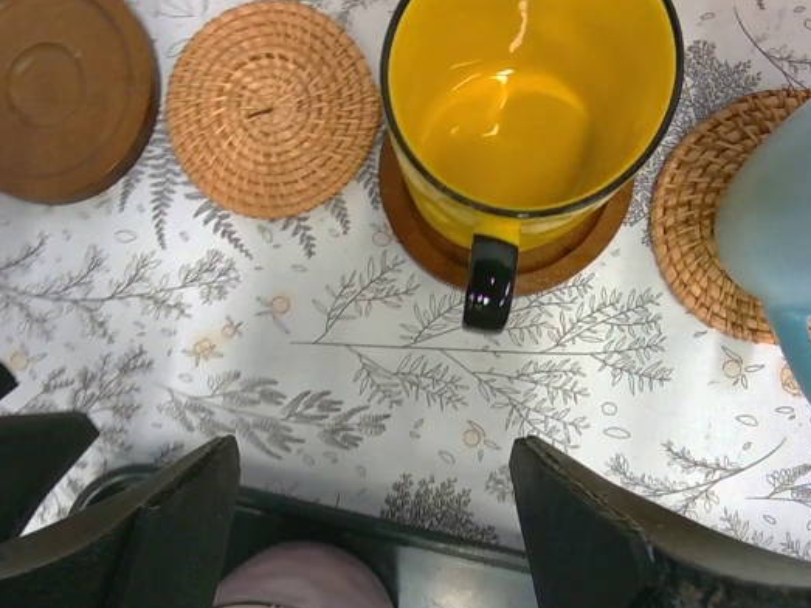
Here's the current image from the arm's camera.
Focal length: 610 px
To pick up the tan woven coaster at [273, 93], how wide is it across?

94 millimeters.

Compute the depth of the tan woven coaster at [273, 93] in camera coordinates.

274 millimeters.

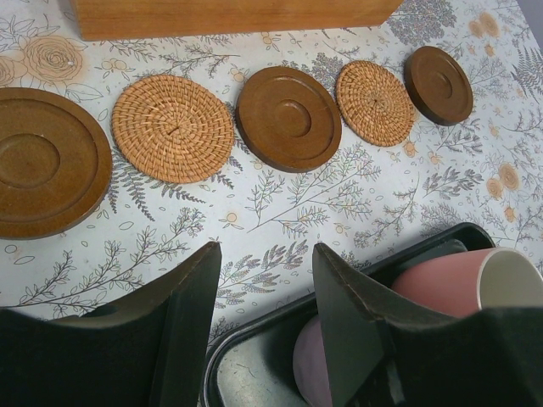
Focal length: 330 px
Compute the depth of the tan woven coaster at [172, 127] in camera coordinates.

275 millimeters.

